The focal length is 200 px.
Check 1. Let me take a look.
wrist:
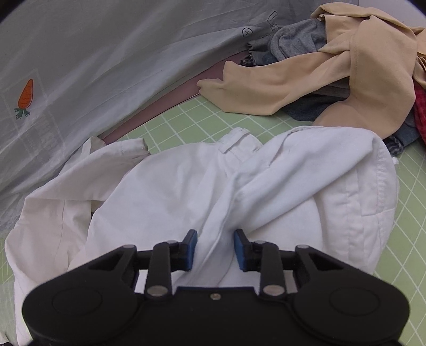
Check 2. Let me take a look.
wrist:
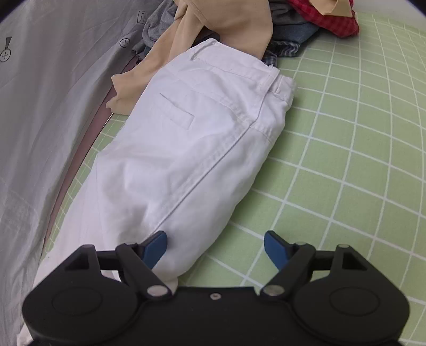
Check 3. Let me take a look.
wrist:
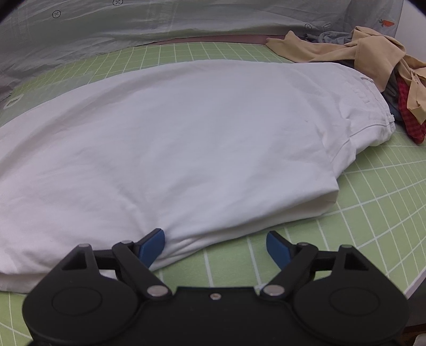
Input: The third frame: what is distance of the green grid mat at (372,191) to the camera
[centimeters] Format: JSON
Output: {"value_cm": 20.7}
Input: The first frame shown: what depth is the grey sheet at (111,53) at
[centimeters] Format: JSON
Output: {"value_cm": 24.6}
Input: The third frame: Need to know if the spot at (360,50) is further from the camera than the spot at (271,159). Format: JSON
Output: {"value": true}
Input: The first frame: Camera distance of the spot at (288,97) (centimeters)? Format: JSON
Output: {"value_cm": 26.8}
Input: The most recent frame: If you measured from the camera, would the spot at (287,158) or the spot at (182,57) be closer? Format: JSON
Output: {"value": "spot at (287,158)"}
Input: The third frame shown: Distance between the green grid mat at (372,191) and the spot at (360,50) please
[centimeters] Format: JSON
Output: {"value_cm": 36.6}
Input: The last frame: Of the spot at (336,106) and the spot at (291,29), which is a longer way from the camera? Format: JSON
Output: {"value": "spot at (291,29)"}
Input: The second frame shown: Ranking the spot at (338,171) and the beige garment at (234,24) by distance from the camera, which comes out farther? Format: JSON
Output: {"value": "beige garment at (234,24)"}
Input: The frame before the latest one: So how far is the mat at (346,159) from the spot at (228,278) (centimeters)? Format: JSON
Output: {"value_cm": 15.8}
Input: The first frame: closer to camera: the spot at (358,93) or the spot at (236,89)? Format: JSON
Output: {"value": "spot at (358,93)"}
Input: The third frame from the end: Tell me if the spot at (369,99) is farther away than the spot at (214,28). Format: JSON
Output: {"value": false}
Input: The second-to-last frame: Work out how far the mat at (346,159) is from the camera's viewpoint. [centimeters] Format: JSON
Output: {"value_cm": 16.3}
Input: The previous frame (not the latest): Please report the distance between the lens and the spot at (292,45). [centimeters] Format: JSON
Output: {"value_cm": 23.0}
